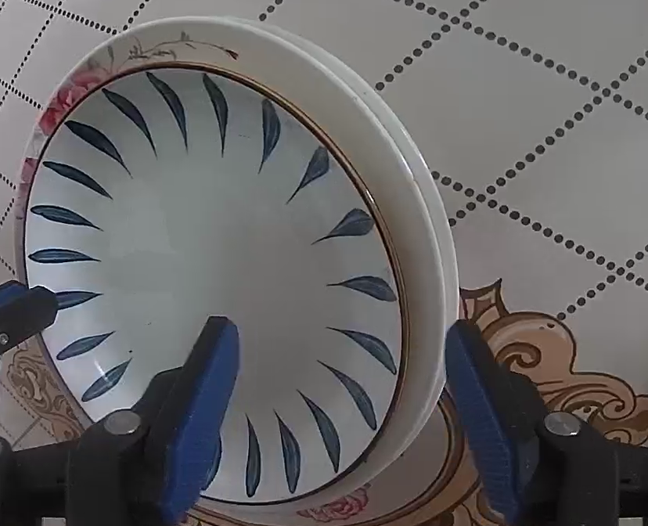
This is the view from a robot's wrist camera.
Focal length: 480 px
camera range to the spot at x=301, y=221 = 17.2 cm.
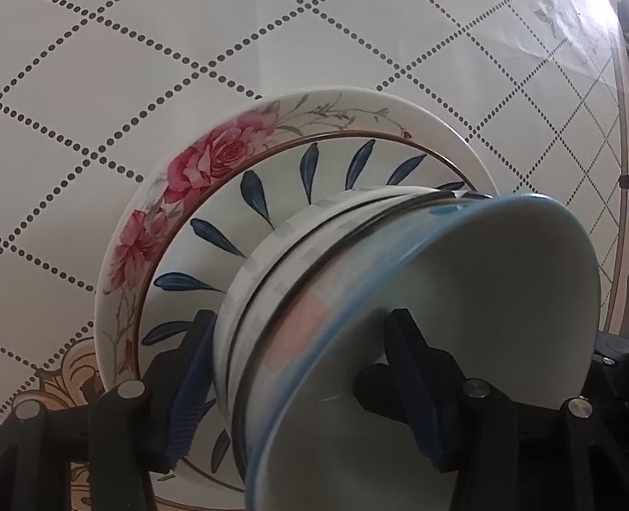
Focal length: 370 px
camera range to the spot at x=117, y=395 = 7.5 cm.
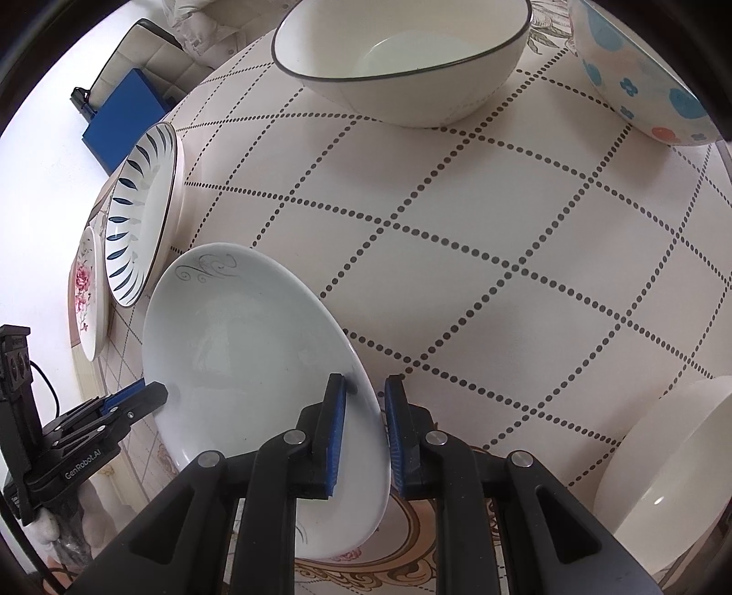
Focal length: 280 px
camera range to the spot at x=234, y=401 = 17.1 cm.
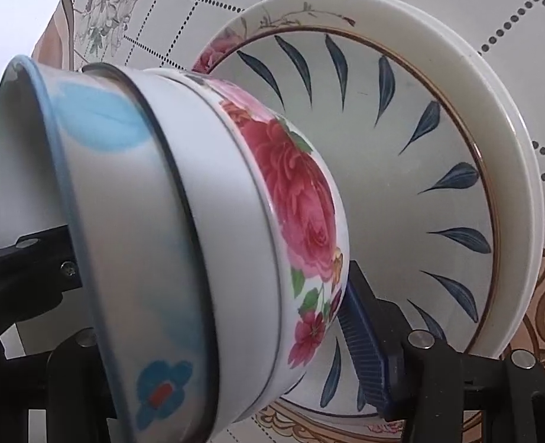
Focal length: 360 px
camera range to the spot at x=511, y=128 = 8.9 cm.
